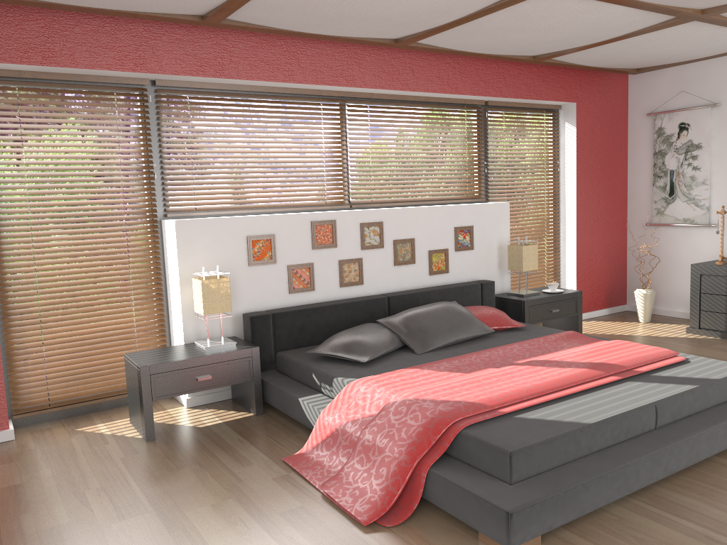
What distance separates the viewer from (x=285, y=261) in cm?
434

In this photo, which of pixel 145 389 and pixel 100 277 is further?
pixel 100 277

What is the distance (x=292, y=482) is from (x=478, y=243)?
9.78 ft

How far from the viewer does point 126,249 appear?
4.04 metres

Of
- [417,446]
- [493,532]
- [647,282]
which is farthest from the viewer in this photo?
[647,282]

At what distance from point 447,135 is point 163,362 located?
3.12 metres

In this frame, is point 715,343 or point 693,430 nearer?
point 693,430

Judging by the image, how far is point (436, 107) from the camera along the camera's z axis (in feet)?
17.5

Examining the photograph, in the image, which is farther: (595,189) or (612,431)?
(595,189)

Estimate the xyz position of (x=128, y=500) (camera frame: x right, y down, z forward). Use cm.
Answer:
(-104, 101, 279)

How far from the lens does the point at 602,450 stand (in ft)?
8.73

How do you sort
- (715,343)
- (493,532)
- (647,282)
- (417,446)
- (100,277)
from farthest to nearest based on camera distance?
(647,282) → (715,343) → (100,277) → (417,446) → (493,532)

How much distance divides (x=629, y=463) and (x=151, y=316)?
2994mm

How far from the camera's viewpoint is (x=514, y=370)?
10.8 feet

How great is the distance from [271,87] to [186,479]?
2733 mm

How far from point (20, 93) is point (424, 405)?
2.96m

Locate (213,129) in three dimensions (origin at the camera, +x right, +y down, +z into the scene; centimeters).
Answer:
(-102, -98, 429)

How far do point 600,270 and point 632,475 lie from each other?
13.5 feet

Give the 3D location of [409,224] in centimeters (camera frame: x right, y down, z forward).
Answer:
(36, -37, 489)

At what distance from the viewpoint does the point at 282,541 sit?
2.40 metres

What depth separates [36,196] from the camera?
12.3ft

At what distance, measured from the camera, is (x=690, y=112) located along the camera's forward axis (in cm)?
584

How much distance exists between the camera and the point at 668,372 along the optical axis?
3.32 metres
